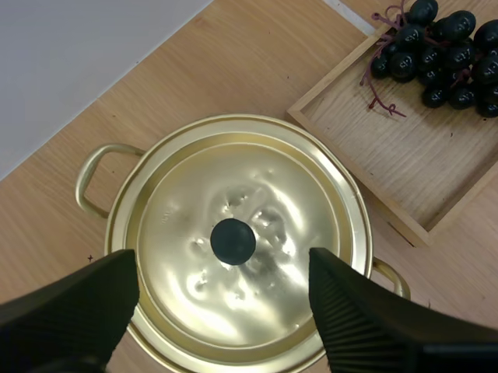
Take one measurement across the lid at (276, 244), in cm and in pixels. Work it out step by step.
Actual span ≈ 17.0 cm
Edge pixels: (106, 244), (370, 244)
Apparent span = 370 - 106 = 264 px
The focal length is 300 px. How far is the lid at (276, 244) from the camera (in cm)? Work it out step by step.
Depth = focal length × actual span / apparent span = 300 × 17.0 / 264 = 19.3 cm
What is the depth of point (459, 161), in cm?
26.4
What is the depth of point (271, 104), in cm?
28.9
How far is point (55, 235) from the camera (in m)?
0.27
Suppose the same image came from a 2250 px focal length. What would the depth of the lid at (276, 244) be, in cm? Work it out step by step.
Depth = focal length × actual span / apparent span = 2250 × 17.0 / 264 = 144.9 cm
